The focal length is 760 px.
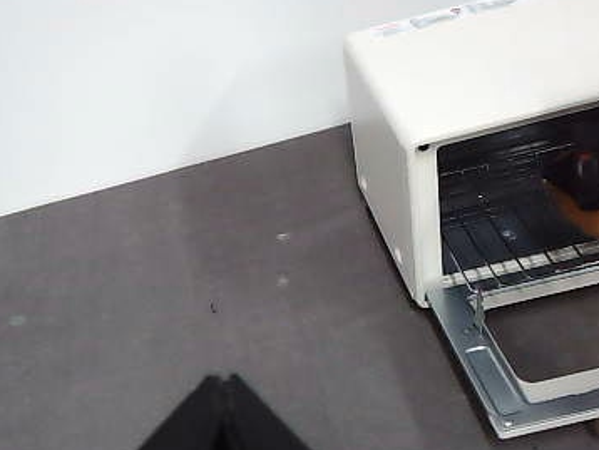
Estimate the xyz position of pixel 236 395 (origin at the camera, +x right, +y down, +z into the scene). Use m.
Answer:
(-0.010, 0.026, 0.116)

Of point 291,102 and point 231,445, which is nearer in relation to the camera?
point 231,445

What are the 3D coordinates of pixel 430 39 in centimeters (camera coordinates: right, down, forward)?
(11.3, -16.2, 68.5)

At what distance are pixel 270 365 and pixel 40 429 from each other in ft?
0.709

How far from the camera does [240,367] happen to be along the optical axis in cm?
69.4

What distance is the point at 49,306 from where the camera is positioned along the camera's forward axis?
798mm

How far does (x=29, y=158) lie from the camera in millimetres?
917

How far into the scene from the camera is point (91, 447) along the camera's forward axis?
2.110 ft

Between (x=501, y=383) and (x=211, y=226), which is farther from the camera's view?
(x=211, y=226)

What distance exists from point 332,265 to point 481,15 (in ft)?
0.892

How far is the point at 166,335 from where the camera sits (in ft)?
2.423

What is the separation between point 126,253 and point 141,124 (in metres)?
0.176

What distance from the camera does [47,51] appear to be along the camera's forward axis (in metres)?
0.851

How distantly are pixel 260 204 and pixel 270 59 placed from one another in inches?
7.12

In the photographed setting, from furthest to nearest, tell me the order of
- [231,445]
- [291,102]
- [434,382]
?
[291,102] → [434,382] → [231,445]

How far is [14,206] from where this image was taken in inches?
37.33

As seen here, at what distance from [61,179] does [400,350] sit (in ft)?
1.642

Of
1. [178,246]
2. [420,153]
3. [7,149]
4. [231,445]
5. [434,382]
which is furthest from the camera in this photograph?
[7,149]

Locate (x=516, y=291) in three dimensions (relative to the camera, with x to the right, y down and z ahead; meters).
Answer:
(0.182, 0.057, 0.666)

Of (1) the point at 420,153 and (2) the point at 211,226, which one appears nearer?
(1) the point at 420,153

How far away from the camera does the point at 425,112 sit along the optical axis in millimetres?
595

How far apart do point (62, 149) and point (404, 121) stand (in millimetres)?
496

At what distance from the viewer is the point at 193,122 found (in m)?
0.945
